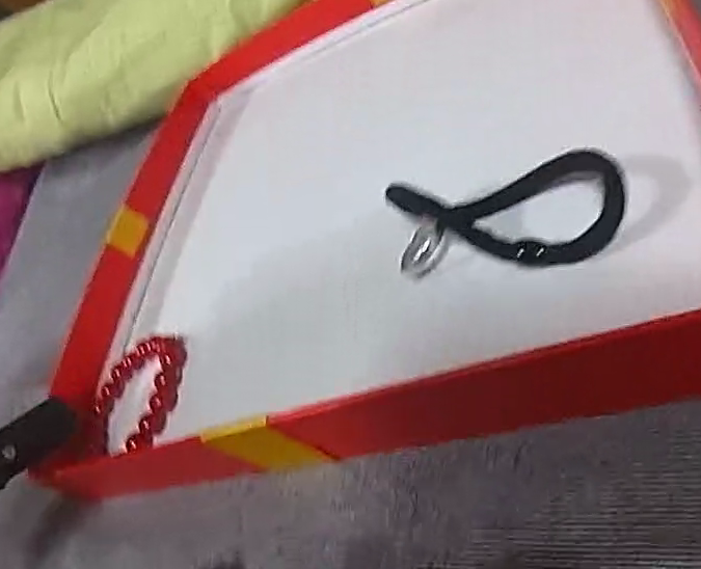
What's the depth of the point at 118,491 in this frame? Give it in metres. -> about 0.221 m
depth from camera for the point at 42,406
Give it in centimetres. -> about 23.4 cm
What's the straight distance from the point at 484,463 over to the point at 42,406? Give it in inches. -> about 7.2 in
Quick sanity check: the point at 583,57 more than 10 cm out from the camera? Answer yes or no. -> yes
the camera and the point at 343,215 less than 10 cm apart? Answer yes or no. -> no
